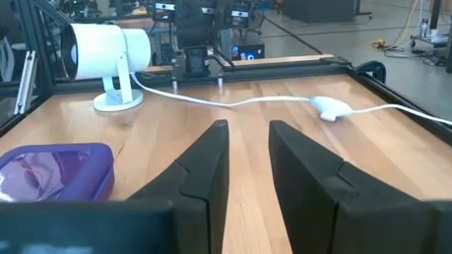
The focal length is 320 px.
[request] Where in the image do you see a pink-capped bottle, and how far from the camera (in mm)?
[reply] I can't tell, because I don't see any pink-capped bottle.
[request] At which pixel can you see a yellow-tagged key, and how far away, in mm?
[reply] I can't answer that: there isn't a yellow-tagged key in the photo.
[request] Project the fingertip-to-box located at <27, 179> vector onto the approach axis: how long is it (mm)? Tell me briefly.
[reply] Looks like 195 millimeters.
